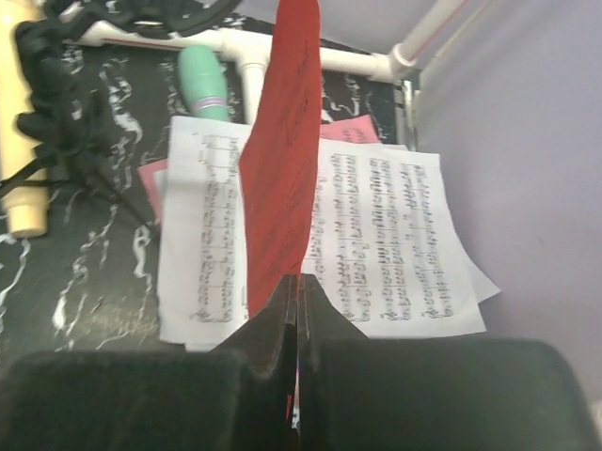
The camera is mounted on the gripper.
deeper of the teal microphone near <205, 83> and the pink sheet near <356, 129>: The pink sheet
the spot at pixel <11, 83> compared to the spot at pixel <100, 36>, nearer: The spot at pixel <11, 83>
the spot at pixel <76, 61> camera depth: 0.401 metres
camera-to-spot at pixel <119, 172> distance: 0.385 metres
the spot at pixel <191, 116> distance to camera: 0.427 metres
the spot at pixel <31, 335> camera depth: 0.322 metres
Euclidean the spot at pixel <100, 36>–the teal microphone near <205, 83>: 0.110 metres
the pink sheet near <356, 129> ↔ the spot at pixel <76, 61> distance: 0.310 metres
